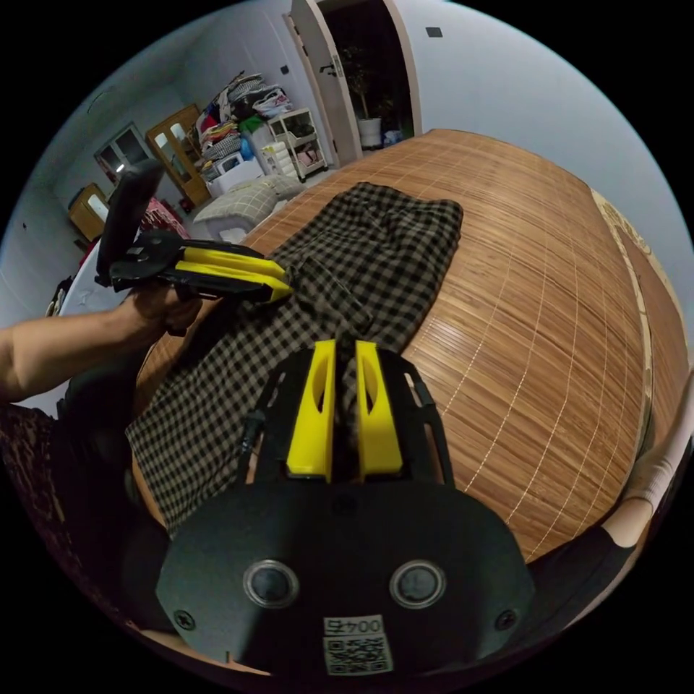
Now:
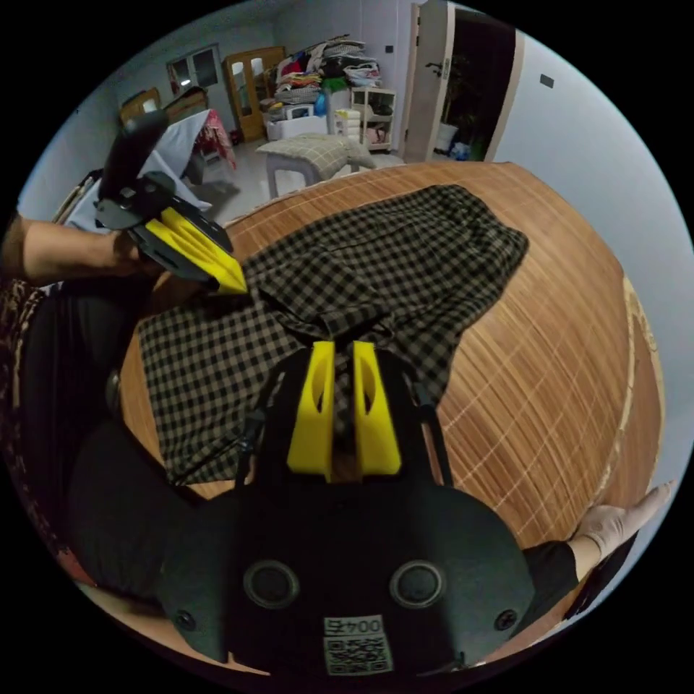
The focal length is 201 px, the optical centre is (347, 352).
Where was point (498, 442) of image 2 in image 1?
[476, 477]
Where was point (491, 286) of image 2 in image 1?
[420, 287]
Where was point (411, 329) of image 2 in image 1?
hidden
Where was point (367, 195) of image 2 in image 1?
[277, 238]
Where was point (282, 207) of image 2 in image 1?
hidden
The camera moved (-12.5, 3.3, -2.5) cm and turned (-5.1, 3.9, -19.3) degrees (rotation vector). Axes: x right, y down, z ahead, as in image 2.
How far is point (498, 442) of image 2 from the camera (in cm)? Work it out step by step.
Match in image 1: (476, 477)
Lens distortion: too large to triangulate
Depth ~ 21.0 cm
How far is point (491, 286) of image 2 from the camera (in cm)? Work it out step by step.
Match in image 1: (420, 287)
Lens distortion: too large to triangulate
Depth ~ 26.2 cm
